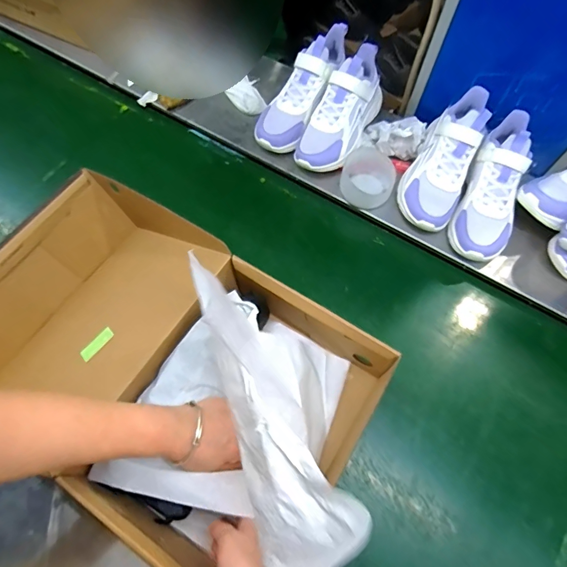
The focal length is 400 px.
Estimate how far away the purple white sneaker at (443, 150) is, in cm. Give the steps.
Opposite edges: (476, 86), (414, 225)
True span across the view ≈ 25.1 cm
Apparent span = sqrt((476 - 414)^2 + (225 - 86)^2) = 152 px
Depth = focal length * true span / apparent span = 400 * 25.1 / 152 = 66.1 cm
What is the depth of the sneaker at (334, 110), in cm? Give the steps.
Opposite edges: (375, 45), (315, 172)
True span across the view ≈ 24.8 cm
Apparent span = sqrt((375 - 315)^2 + (172 - 45)^2) = 140 px
Depth = focal length * true span / apparent span = 400 * 24.8 / 140 = 70.9 cm
